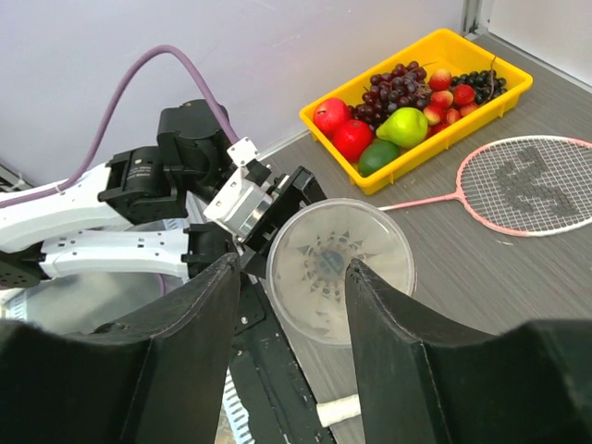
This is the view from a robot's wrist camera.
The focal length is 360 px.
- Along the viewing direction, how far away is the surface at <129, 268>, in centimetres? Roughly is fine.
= 53
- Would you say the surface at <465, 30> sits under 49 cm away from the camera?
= nope
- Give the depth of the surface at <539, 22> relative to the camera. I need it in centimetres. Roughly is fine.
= 71
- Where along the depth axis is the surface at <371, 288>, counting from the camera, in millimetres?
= 107
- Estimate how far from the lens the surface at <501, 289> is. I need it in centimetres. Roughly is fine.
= 53
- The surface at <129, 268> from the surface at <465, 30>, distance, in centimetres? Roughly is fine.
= 91
